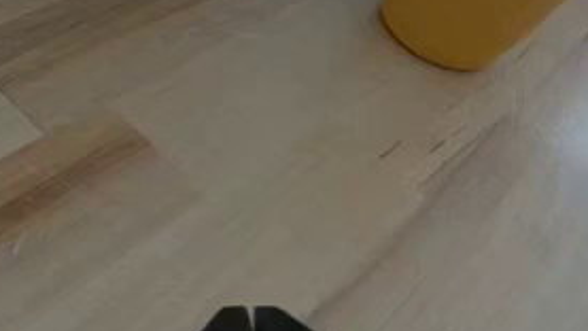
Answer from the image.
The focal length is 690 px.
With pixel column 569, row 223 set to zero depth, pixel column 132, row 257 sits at -0.08 metres.
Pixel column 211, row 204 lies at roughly 0.21 metres from the camera.
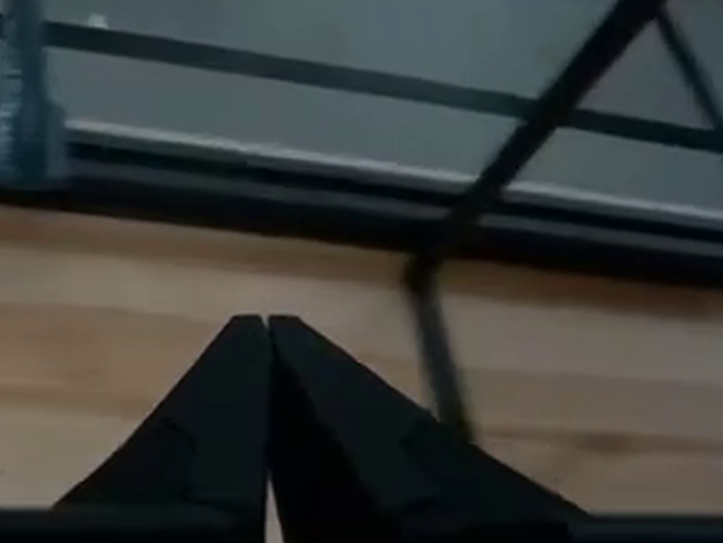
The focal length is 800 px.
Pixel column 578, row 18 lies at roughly 2.13 metres from the camera.
